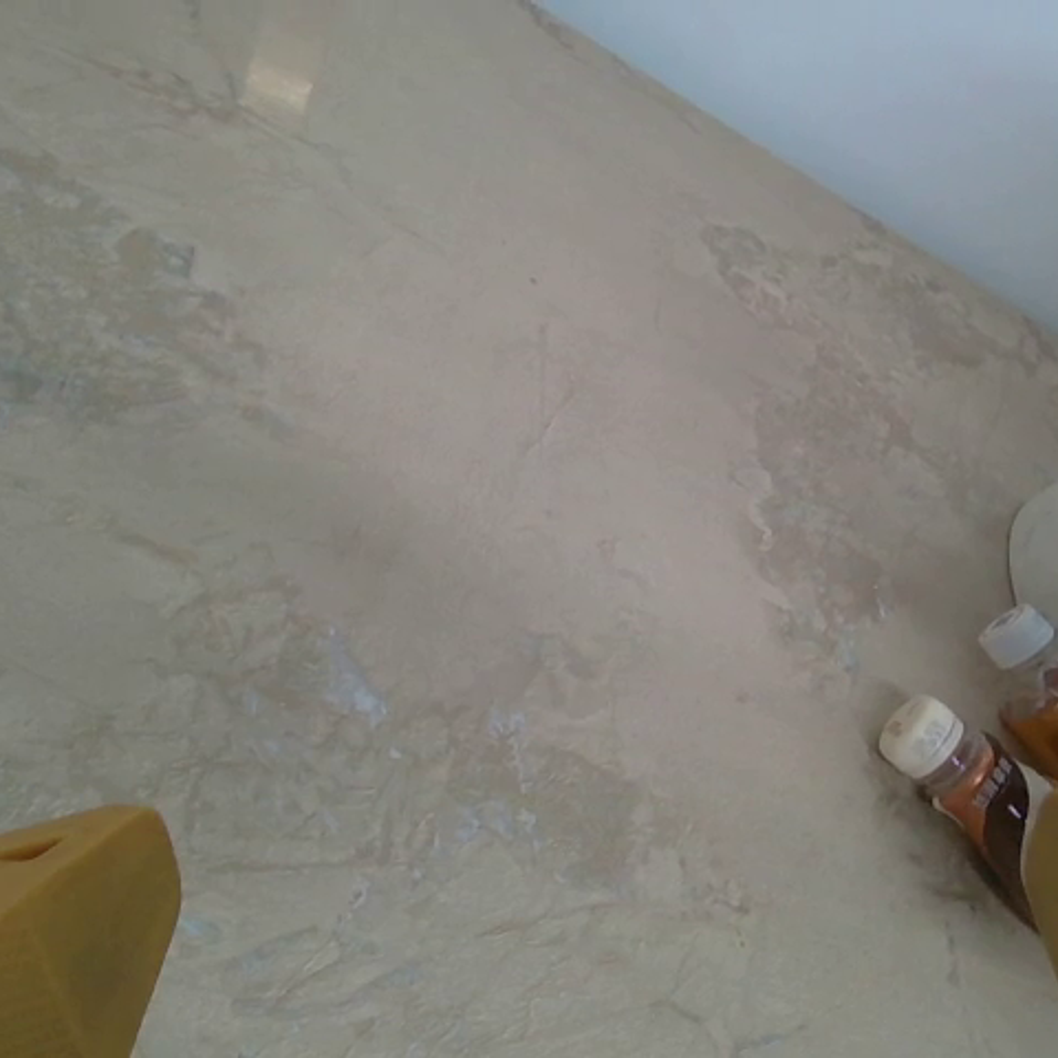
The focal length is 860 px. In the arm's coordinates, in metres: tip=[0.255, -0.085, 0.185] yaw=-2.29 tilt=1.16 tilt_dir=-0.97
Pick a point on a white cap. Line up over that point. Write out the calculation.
White cap: pixel (920, 737)
Going straight down, the gripper lands at: (249, 1008)
Offset right in the image ≈ 0.232 m
Offset up in the image ≈ 0.109 m
Image right, in the arm's axes = (cos(yaw), sin(yaw)) = (cos(-2.29), sin(-2.29)) = (-0.659, -0.752)
Image up, in the arm's axes = (-sin(yaw), cos(yaw)) = (0.752, -0.659)
Move = offset right × image right + offset up × image up = 0.232 × (-0.659, -0.752) + 0.109 × (0.752, -0.659) = (-0.071, -0.246) m
Target = tip + move = (0.255, -0.085) + (-0.071, -0.246) = (0.184, -0.331) m
Distance to move = √((-0.071)² + (-0.246)²) = 0.256 m
Lined up before moving (within 0.02 m)? 0.256 ≥ 0.02, so no
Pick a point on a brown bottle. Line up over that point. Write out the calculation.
Brown bottle: pixel (979, 787)
Going straight down, the gripper lands at: (249, 1008)
Offset right in the image ≈ 0.253 m
Offset up in the image ≈ 0.090 m
Image right, in the arm's axes = (cos(yaw), sin(yaw)) = (cos(-2.29), sin(-2.29)) = (-0.659, -0.752)
Image up, in the arm's axes = (-sin(yaw), cos(yaw)) = (0.752, -0.659)
Move = offset right × image right + offset up × image up = 0.253 × (-0.659, -0.752) + 0.090 × (0.752, -0.659) = (-0.099, -0.250) m
Target = tip + move = (0.255, -0.085) + (-0.099, -0.250) = (0.156, -0.335) m
Distance to move = √((-0.099)² + (-0.250)²) = 0.269 m
Lined up before moving (within 0.02 m)? 0.269 ≥ 0.02, so no
